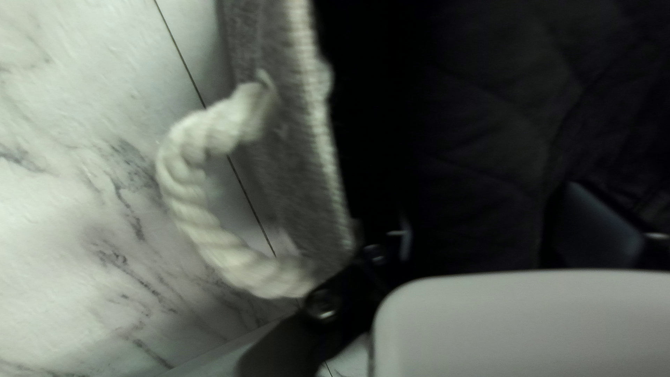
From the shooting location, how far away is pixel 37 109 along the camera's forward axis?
16.7 centimetres

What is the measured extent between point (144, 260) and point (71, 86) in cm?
10.7

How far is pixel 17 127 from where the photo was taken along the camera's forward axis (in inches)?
6.59

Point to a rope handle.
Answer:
[202,199]

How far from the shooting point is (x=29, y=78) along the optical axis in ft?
0.524

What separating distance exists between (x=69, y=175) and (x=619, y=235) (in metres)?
0.235

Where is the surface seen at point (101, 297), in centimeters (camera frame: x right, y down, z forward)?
(-13.8, 6.6, 22.7)

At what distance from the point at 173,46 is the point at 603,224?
190 mm

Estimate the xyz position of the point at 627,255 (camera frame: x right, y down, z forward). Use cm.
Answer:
(9.6, 2.1, 11.7)

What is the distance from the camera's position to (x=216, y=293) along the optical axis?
25.7 cm

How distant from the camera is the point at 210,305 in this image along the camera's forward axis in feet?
0.855

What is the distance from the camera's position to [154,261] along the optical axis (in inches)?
8.94

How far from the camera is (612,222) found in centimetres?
12.3

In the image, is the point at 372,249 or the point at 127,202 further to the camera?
the point at 127,202

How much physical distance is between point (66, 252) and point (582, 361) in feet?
0.773

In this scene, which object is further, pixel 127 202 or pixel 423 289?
pixel 127 202

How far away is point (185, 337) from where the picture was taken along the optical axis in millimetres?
267

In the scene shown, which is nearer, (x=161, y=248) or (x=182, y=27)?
(x=182, y=27)
